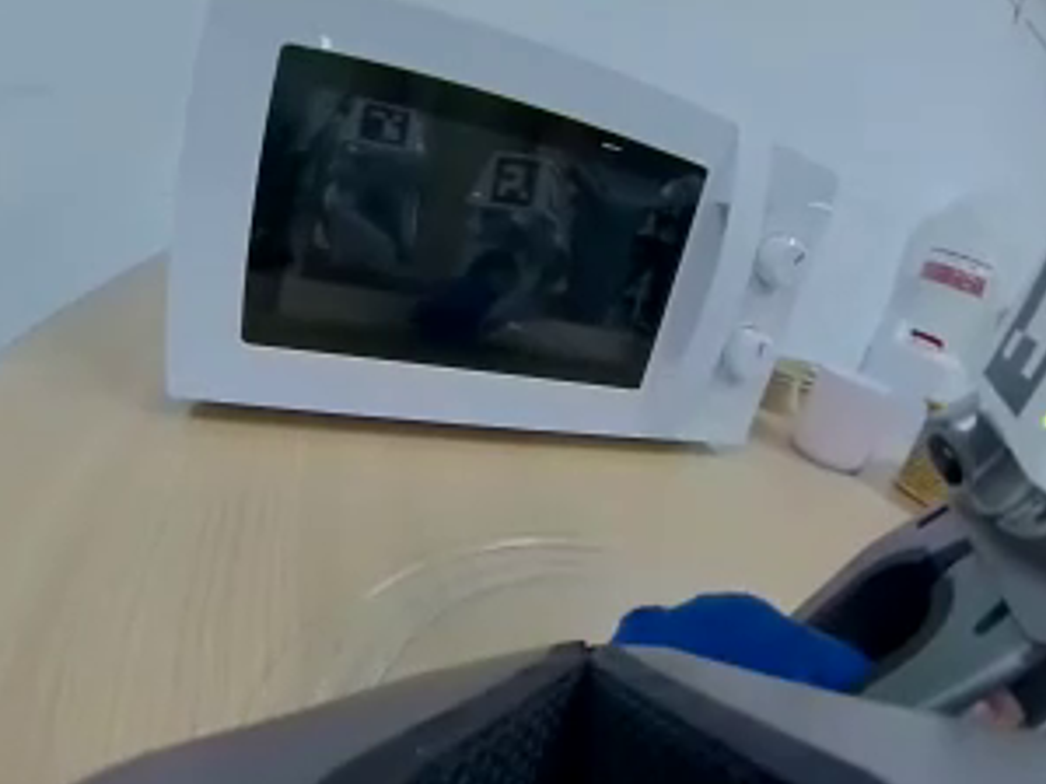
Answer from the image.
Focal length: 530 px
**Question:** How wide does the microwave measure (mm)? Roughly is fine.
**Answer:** 239 mm

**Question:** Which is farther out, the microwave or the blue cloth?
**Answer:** The microwave

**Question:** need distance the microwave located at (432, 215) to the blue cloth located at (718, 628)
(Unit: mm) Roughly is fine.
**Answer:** 259 mm

